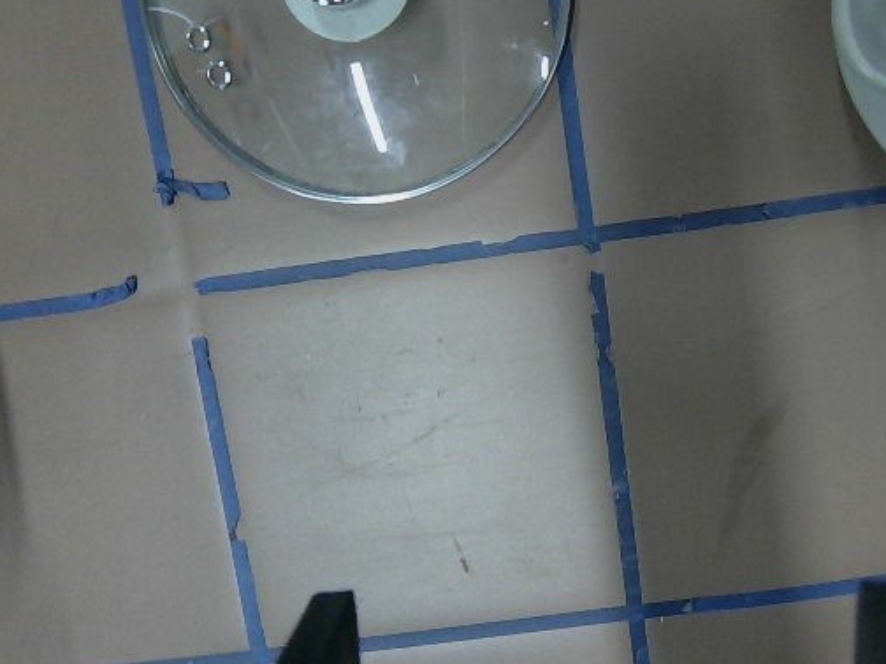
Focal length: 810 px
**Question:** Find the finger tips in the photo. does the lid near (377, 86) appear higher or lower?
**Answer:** The lid near (377, 86) is higher in the photo.

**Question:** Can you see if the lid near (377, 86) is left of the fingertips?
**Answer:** yep

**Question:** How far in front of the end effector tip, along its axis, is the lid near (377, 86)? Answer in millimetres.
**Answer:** Something like 321 millimetres.

